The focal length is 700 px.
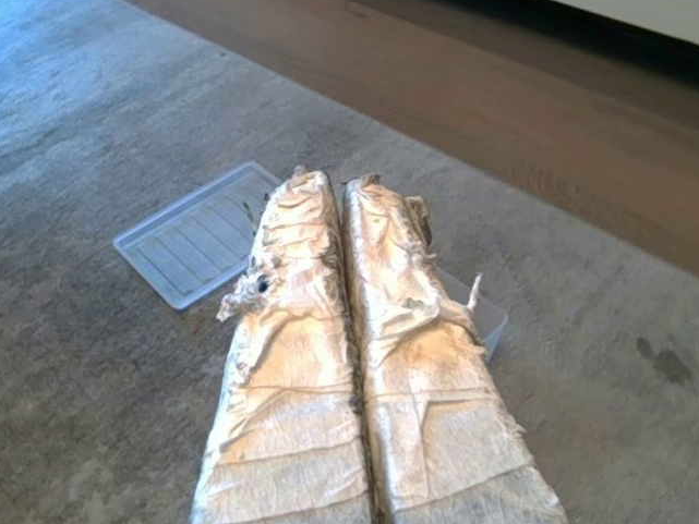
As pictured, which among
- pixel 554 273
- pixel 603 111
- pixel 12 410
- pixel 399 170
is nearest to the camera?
pixel 12 410

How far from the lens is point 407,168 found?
1.157 metres

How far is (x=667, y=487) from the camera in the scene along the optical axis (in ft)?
2.580

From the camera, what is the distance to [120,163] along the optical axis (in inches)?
46.38

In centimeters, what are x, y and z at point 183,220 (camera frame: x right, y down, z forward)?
(-26.6, -6.5, 107.7)

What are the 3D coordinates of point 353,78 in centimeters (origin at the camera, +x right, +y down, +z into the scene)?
(0.2, -35.6, 135.2)

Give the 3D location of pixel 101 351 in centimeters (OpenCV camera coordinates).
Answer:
(-33.5, 12.0, 90.7)

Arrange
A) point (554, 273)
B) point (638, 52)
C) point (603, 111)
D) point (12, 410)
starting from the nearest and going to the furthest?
point (12, 410)
point (554, 273)
point (603, 111)
point (638, 52)

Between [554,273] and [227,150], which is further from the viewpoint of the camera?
[227,150]

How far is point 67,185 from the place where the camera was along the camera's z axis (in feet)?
3.753

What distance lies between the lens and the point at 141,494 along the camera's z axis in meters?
0.774

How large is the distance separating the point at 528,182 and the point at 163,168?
1.979ft

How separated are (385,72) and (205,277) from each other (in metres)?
0.609

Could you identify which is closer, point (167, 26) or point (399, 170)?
point (399, 170)

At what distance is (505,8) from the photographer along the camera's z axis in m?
1.529

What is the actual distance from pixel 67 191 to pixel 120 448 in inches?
20.25

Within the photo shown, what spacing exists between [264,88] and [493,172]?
473 millimetres

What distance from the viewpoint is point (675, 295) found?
968mm

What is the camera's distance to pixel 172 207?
1.098 m

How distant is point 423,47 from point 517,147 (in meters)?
0.362

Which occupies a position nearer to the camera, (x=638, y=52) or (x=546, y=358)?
(x=546, y=358)

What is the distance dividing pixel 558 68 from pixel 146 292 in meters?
0.887

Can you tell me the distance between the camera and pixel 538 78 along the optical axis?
1340 mm
